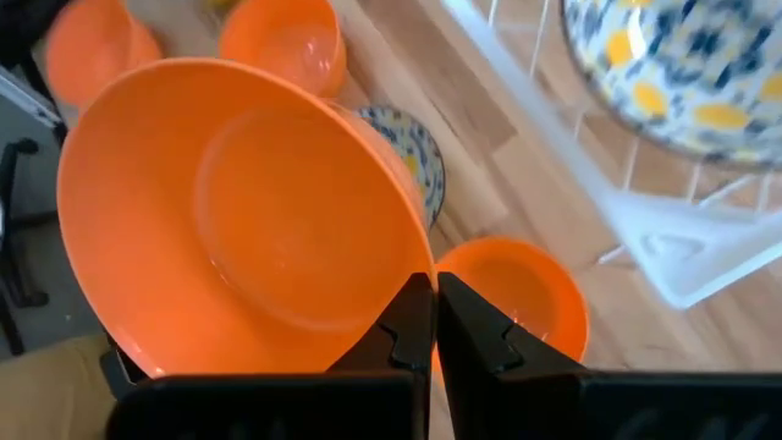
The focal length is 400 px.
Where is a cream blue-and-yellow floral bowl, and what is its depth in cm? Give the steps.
Pixel: (406, 133)
Edge pixels: (382, 105), (443, 201)
Span in pixels = sqrt((443 - 382)**2 + (201 - 105)**2) = 114 px
Physical span ~ 8.9 cm
Distance from the camera = focal length * physical span / span in pixels = 400 * 8.9 / 114 = 31.2 cm
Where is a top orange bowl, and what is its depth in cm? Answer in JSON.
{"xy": [246, 234], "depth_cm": 15.9}
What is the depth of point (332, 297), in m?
0.158
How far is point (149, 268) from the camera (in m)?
0.146
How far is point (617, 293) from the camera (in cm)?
30.0
